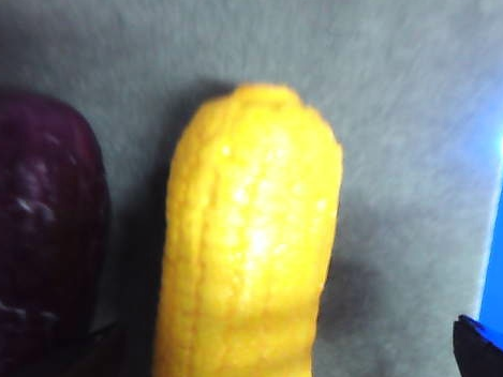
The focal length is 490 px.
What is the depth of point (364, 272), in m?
0.157
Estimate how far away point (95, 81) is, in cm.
14.7
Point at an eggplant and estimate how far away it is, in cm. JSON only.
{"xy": [15, 247], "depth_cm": 11.8}
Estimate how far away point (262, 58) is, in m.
0.151
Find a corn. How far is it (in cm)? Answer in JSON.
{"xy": [241, 289], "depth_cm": 11.3}
